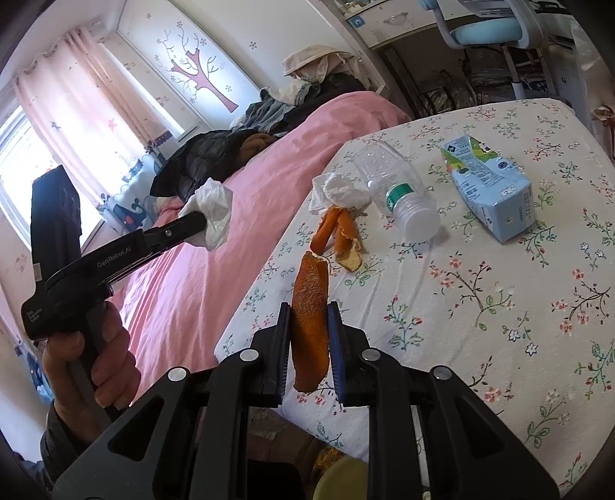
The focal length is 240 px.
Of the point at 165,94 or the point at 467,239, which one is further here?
the point at 165,94

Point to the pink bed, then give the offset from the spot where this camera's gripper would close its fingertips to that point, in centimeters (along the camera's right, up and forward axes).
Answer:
[256, 221], offset (-9.1, 8.8, 29.2)

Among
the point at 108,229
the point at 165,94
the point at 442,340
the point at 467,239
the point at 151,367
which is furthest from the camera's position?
the point at 165,94

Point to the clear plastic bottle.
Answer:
[396, 192]

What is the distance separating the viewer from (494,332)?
0.382ft

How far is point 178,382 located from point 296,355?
56mm

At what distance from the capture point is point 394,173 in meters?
0.227

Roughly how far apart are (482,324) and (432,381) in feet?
0.363

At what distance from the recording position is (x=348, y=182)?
29.5 cm

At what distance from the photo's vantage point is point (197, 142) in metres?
1.091

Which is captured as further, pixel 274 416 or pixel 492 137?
pixel 274 416

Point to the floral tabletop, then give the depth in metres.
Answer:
(500, 308), 0.124 metres

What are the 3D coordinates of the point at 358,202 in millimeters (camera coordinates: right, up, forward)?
(68, 62, 299)

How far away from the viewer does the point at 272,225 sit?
0.410 metres

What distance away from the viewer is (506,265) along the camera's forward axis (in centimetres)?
13.7

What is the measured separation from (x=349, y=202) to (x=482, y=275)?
0.186m

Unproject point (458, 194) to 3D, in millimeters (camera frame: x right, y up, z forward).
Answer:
(166, 60, 215)

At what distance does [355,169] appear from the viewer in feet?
1.274

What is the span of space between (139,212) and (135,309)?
0.855 meters

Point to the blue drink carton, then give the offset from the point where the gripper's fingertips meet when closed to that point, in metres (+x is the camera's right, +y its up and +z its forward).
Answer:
(496, 188), offset (0.150, 0.086, 0.009)

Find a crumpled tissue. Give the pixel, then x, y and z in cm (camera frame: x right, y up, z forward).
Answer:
(338, 190), at (4.1, 7.5, 29.0)

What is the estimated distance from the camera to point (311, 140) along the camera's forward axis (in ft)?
1.763
